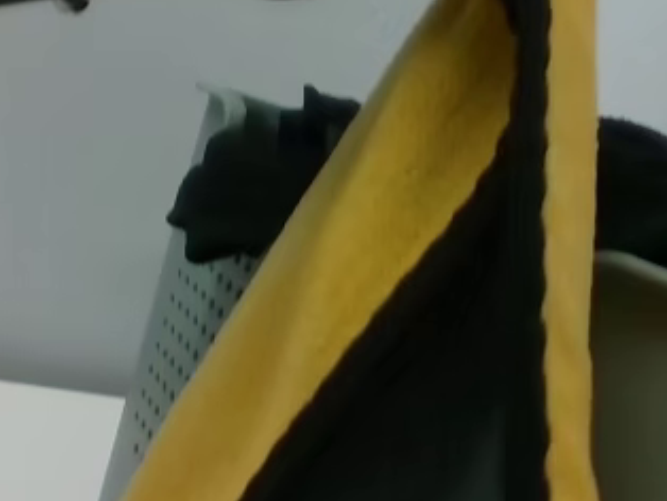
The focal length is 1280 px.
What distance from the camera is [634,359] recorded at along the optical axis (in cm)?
30.8

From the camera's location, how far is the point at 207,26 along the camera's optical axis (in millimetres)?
742

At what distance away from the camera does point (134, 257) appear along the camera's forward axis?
0.770m

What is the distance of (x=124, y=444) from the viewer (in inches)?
21.41

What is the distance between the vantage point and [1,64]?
2.292ft

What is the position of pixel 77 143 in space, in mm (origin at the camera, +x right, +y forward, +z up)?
(-144, 731, 60)

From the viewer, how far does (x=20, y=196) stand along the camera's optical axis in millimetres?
727

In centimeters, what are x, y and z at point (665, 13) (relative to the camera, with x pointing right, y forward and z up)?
(19.5, 74.9, 13.9)

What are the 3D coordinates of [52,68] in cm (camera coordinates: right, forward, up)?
(-15.4, 71.1, 9.9)

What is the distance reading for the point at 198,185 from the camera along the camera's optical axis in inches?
17.55

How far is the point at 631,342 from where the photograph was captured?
0.308m

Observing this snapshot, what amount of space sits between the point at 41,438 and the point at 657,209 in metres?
0.346

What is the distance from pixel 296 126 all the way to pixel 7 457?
0.258 metres

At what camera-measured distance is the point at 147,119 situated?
0.745m
